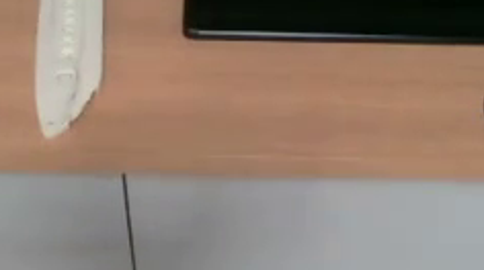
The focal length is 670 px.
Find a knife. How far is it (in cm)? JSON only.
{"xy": [66, 76], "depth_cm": 37.7}
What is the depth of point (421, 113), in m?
0.380
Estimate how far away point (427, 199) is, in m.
0.362
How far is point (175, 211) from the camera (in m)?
0.381
